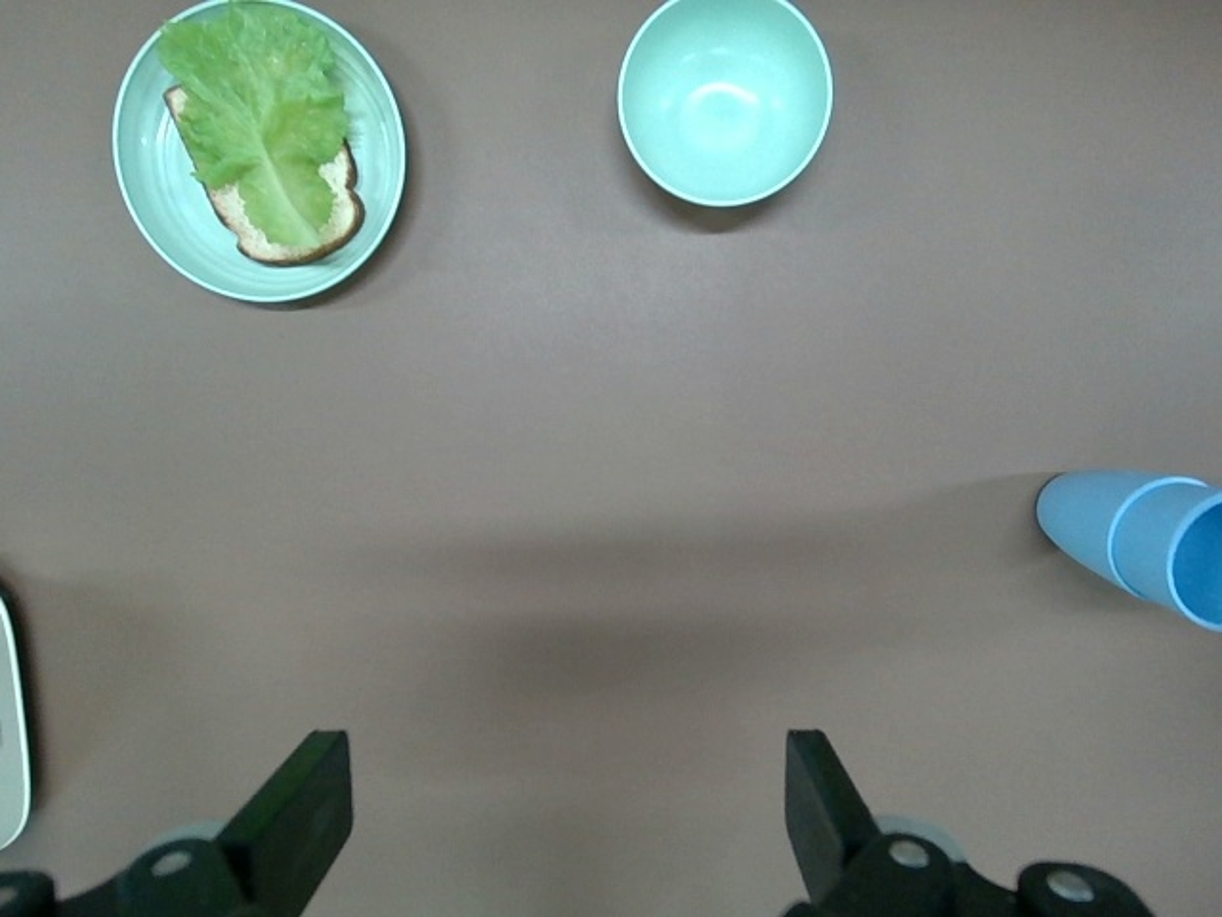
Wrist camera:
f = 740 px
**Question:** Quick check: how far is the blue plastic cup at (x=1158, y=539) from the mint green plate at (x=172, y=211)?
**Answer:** about 66.9 centimeters

